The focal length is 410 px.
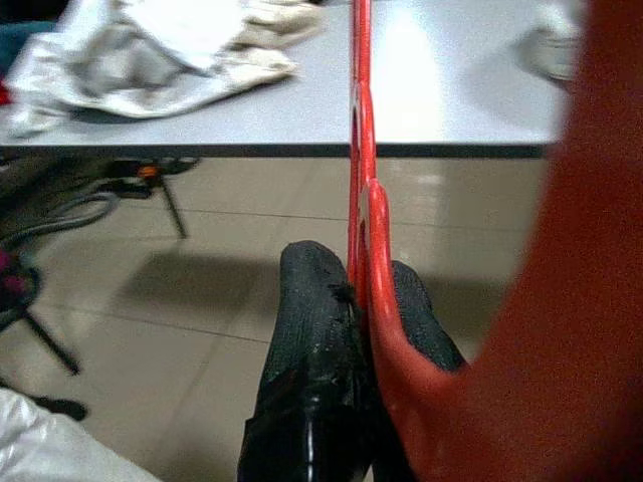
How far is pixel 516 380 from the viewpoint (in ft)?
0.198

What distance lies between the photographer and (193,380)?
1.022 m

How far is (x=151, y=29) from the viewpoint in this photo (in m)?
0.470

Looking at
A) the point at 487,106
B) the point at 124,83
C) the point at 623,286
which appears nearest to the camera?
the point at 623,286

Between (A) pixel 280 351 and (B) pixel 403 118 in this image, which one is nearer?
(A) pixel 280 351

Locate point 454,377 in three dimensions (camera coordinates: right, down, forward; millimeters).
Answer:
(21, 22, 66)

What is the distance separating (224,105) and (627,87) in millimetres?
494

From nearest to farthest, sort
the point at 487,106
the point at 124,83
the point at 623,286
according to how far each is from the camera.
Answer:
the point at 623,286
the point at 487,106
the point at 124,83

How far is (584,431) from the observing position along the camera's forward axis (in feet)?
0.166

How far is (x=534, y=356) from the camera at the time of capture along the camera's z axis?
0.060 meters

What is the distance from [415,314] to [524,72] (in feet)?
1.436

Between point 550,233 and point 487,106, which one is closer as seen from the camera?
point 550,233

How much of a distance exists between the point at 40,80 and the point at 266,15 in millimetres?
319

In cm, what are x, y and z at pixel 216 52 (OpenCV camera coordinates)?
(-12.4, -22.2, 47.8)

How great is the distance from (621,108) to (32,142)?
0.633 m

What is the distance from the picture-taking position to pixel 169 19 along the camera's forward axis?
470 millimetres

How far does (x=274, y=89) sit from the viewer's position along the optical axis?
1.692 feet

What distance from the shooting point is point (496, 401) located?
6.1cm

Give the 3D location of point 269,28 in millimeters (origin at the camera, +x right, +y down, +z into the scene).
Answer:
(-69, -281, 534)

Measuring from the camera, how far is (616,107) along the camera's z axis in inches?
2.25

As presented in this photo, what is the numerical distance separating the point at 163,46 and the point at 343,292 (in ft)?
1.677

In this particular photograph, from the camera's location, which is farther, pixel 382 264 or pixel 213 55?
pixel 213 55
